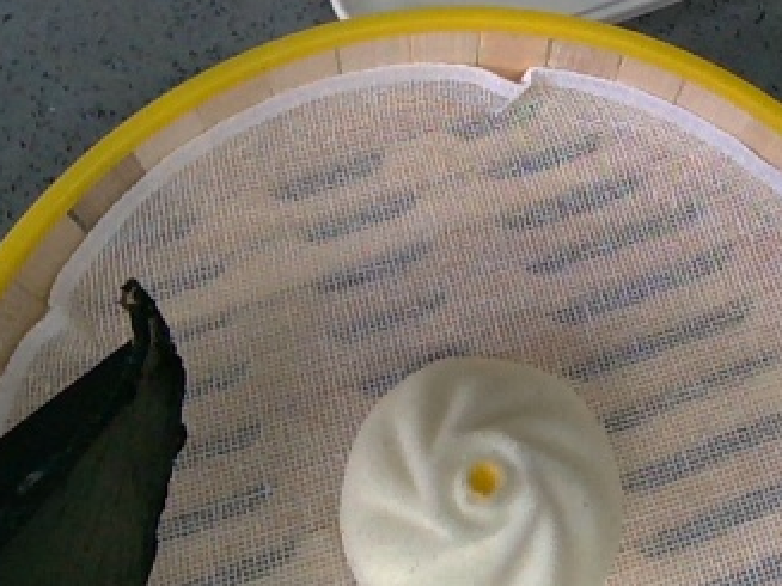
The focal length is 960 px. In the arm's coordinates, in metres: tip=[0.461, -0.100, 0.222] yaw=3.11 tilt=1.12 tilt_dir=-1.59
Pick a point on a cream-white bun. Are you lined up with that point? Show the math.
Cream-white bun: at (481, 501)
Spot straight below the gripper: (530, 547)
Offset right in the image ≈ -0.009 m
Offset up in the image ≈ 0.008 m
Image right, in the arm's axes = (cos(yaw), sin(yaw)) = (cos(3.11), sin(3.11)) = (-1.000, 0.032)
Image up, in the arm's axes = (-sin(yaw), cos(yaw)) = (-0.032, -1.000)
Move = offset right × image right + offset up × image up = -0.009 × (-1.000, 0.032) + 0.008 × (-0.032, -1.000) = (0.009, -0.008) m
New position = tip + move = (0.461, -0.100) + (0.009, -0.008) = (0.470, -0.108) m
Distance to move = √(0.009² + (-0.008)²) = 0.012 m
Lined up (within 0.02 m)? 0.012 < 0.02, so yes
